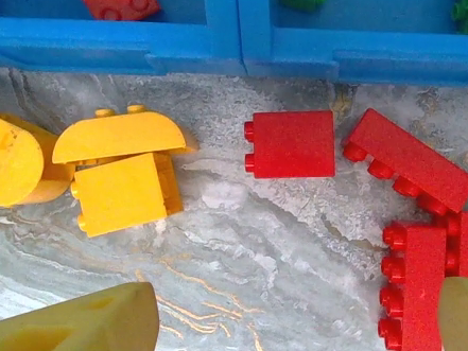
Suppose the image is a map with north at the bottom. Is the curved yellow brick at (118, 136) north of the yellow block at (124, 191)?
No
If the curved yellow brick at (118, 136) were pushed to the left in the image, would it end up nearer the photo's centre?
No
In a top-bottom mirrored copy of this photo, which side shows the yellow block at (124, 191), left or right?
Left
If the yellow block at (124, 191) is the target, which direction of camera turn would correct the aim, right or left?
Left
Because of the curved yellow brick at (118, 136), which side of the frame is the safe lane, right or left?
Right
